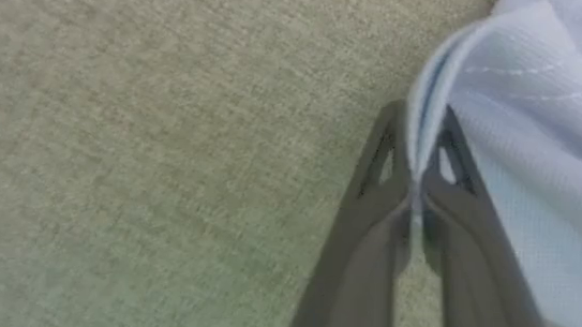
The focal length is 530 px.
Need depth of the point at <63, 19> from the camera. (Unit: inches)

It's 4.3 inches away.

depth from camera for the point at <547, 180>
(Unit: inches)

It's 4.2 inches away.

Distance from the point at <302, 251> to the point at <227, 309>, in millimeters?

I'd say 19 millimeters.

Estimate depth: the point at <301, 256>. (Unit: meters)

Depth: 0.117 meters.

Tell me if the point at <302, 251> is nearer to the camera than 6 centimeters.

no

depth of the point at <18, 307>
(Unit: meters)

0.118 meters, roughly.

